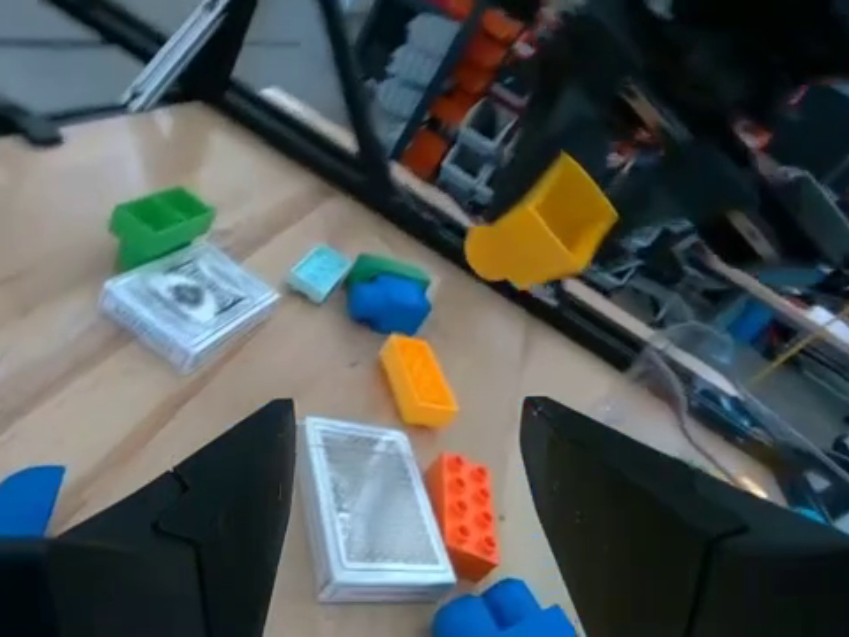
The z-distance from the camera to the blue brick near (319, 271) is 44 centimeters.
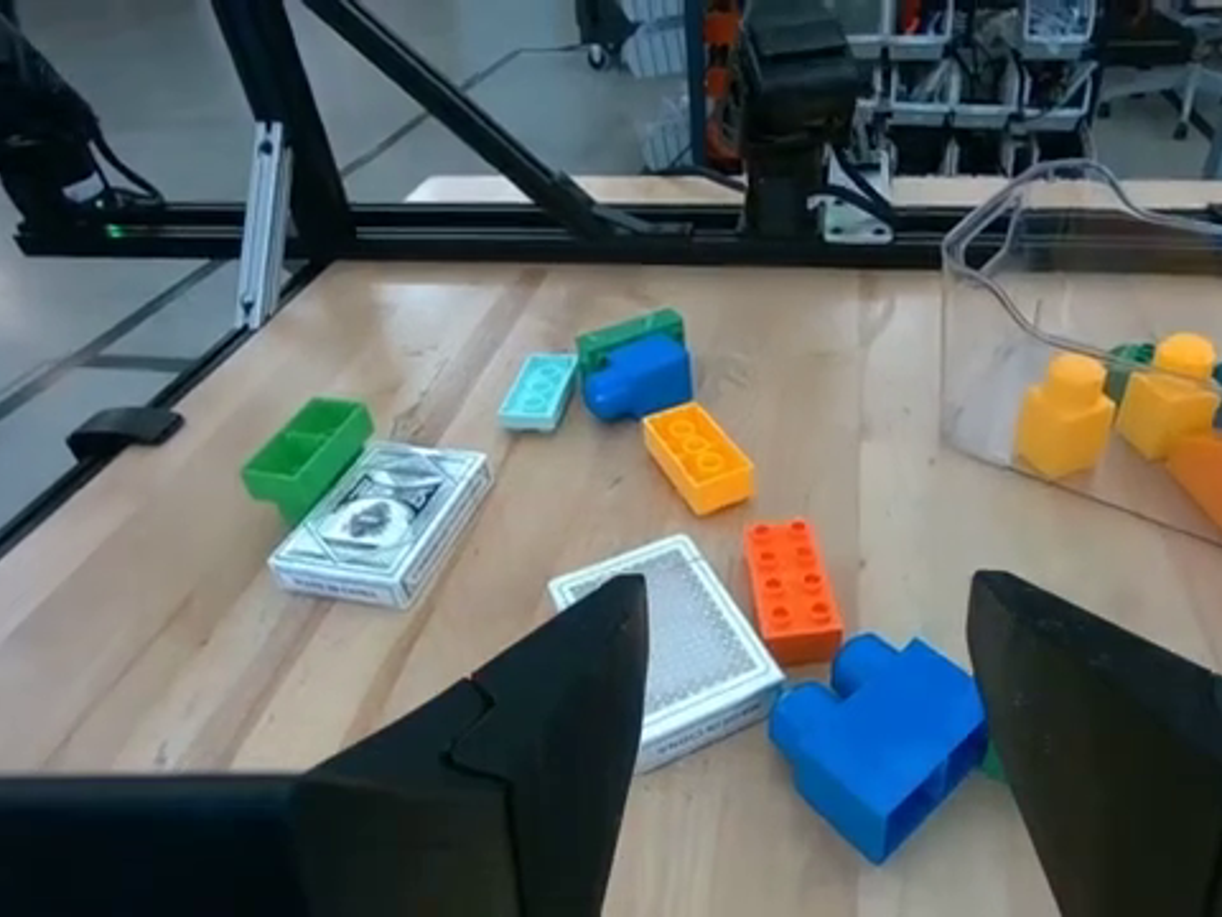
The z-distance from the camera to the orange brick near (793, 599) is 34 centimeters.
